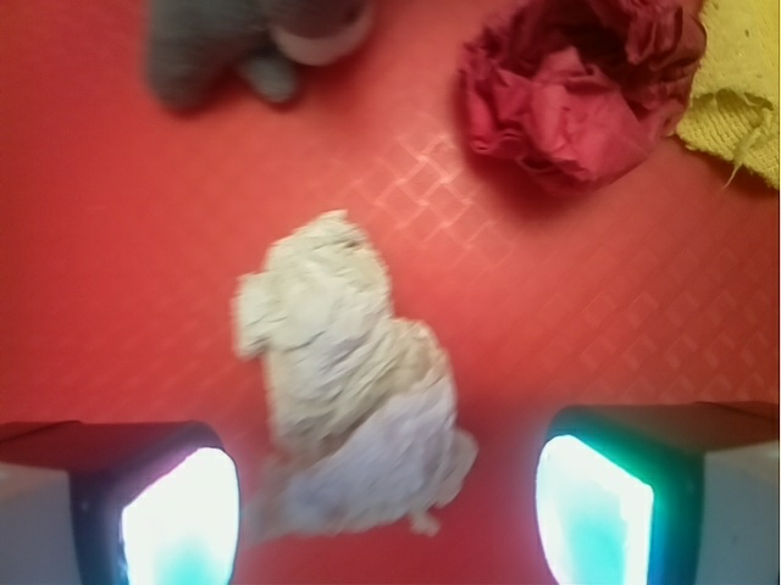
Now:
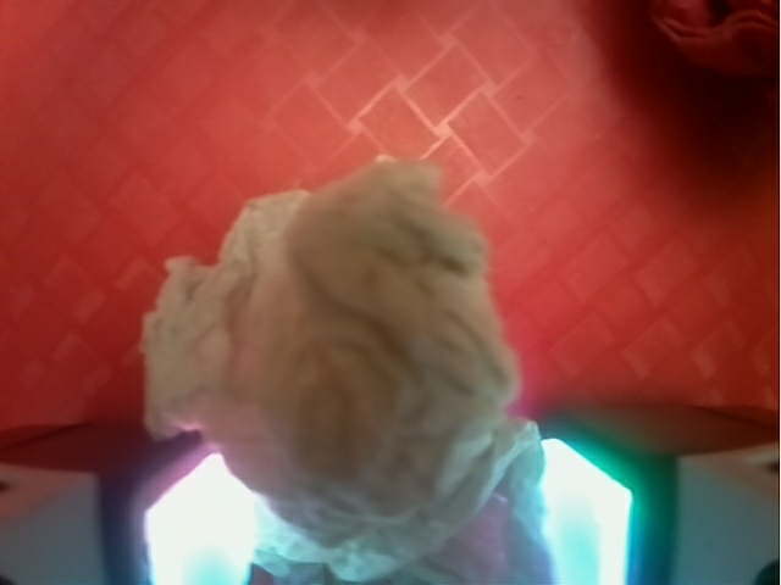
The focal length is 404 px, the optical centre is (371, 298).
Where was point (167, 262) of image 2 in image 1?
[240, 278]
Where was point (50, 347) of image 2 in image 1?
[175, 328]
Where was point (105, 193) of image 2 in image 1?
[208, 244]
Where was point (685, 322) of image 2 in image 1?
[524, 295]
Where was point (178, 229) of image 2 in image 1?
[246, 261]
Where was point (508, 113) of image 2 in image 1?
[407, 193]
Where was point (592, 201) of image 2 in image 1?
[458, 233]
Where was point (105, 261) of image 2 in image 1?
[208, 279]
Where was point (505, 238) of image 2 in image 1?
[413, 255]
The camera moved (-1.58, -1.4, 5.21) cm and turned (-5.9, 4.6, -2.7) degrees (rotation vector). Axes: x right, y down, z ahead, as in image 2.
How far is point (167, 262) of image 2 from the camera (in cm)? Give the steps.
Match in image 1: (240, 278)
Lens distortion: small
With the camera's turn undone = (240, 278) rotated by (5.9, -4.6, 2.7) degrees = (203, 227)
Shift in x = 203 - 167 = 36 px
Pixels from centre = 203 - 371 = -168 px
Depth = (focal length * move right - pixels from centre * move ahead) / shift = (404 * (-1.58) - (-168) * 5.21) / 36 = (-638.32 - (-875.28)) / 36 = 236.96 / 36 = 6.6 cm
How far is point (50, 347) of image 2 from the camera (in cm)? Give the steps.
Match in image 1: (175, 328)
Lens distortion: too large to triangulate
Estimated depth ≈ 6.2 cm
